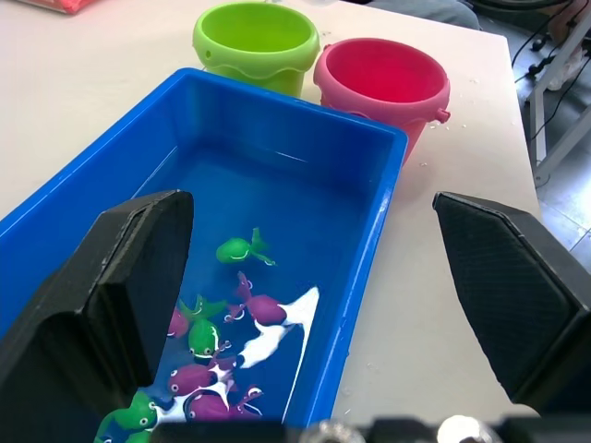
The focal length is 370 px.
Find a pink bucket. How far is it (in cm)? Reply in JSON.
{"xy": [386, 82], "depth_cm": 35.8}
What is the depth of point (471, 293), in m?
0.084
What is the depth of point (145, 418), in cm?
19.4
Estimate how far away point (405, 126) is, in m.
0.295
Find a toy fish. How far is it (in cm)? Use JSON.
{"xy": [235, 251], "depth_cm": 25.5}
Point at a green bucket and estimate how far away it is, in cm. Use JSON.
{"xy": [263, 45], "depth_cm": 38.2}
